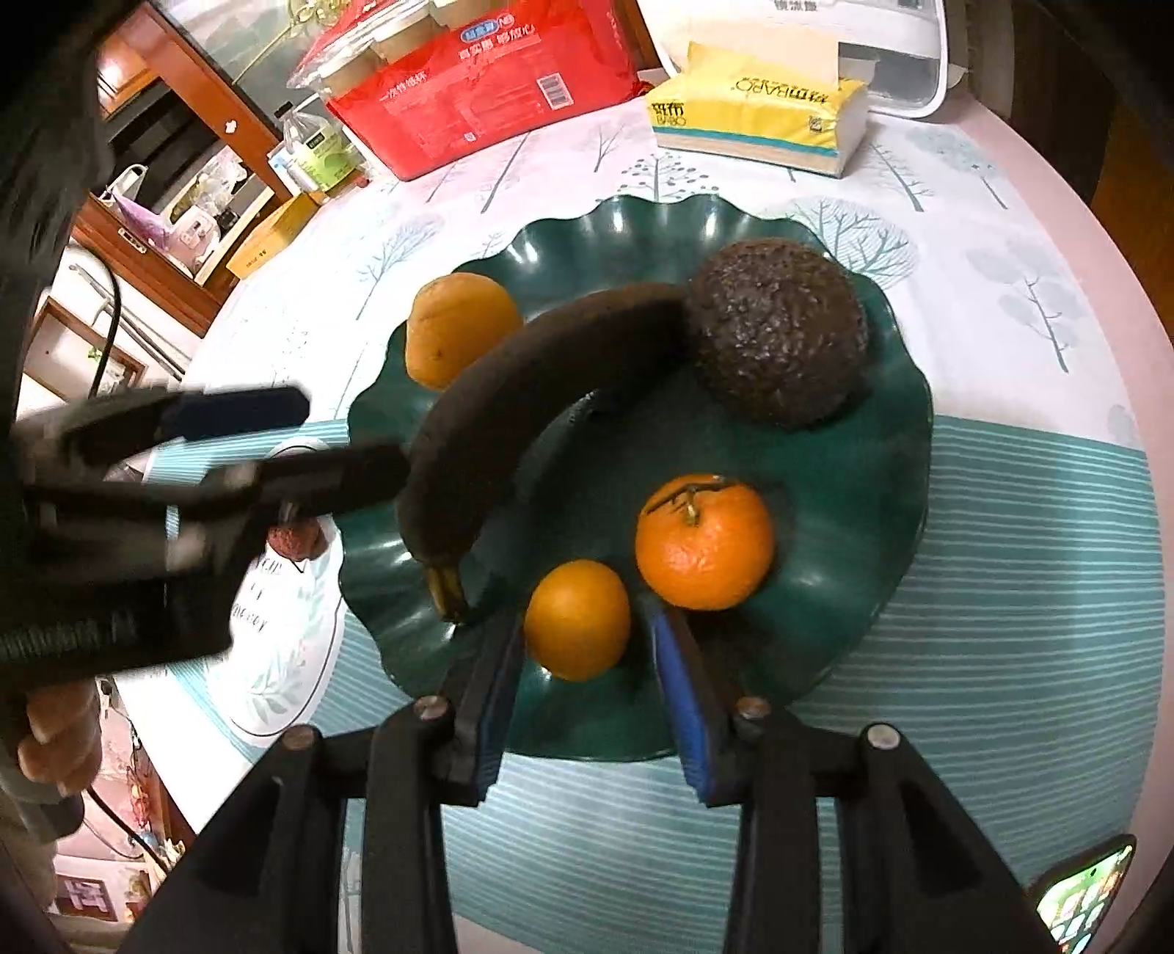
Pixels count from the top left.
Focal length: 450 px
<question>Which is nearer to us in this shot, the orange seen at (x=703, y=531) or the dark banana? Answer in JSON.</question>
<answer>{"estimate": "orange"}</answer>
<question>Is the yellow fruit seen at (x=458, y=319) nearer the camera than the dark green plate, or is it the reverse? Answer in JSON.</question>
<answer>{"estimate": "dark green plate"}</answer>
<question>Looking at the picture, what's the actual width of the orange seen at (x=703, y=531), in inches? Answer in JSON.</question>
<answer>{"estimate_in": 1.5}</answer>
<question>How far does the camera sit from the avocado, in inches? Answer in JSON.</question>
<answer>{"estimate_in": 4.2}</answer>
